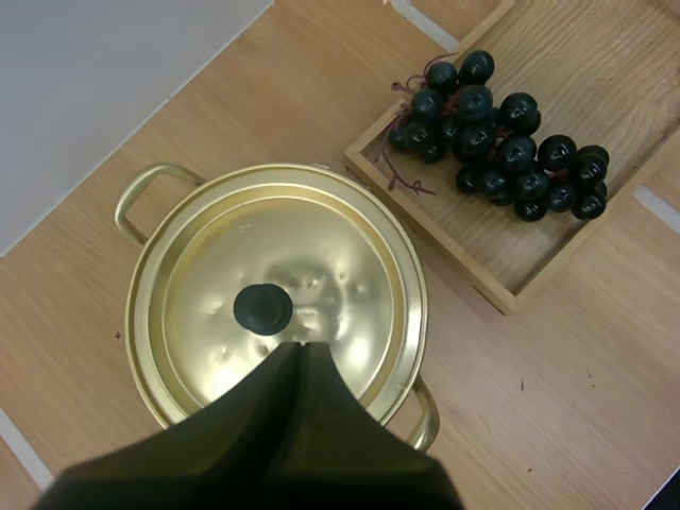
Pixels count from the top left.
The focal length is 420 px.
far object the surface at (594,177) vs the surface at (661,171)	surface at (661,171)
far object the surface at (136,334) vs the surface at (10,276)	surface at (10,276)
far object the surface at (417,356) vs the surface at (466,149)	surface at (466,149)
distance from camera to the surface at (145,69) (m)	0.303
